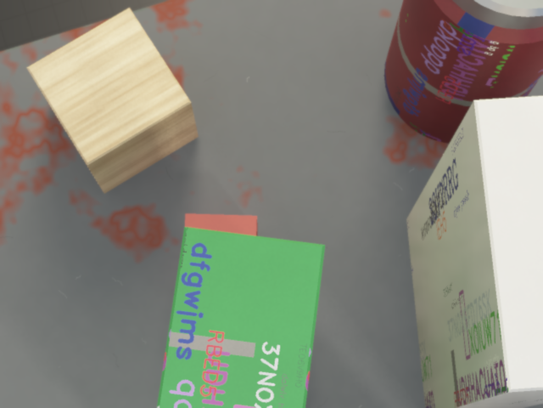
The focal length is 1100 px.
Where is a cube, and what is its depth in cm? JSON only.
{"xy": [116, 99], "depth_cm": 46.5}
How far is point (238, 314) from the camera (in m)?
0.319
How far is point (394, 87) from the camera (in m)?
0.495
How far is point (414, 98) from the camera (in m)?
0.477
